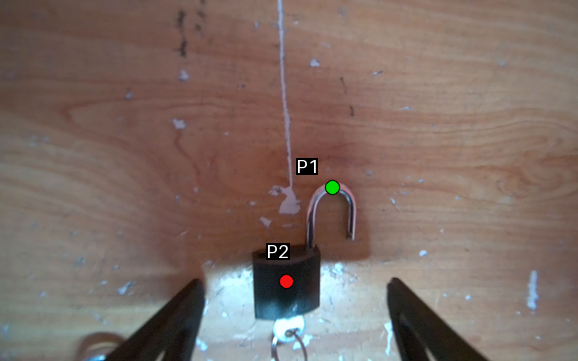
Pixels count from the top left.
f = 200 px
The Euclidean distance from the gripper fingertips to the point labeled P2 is 0.3 inches.
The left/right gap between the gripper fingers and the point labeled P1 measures 0.8 inches right.
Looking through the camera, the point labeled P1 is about 3.9 inches away.
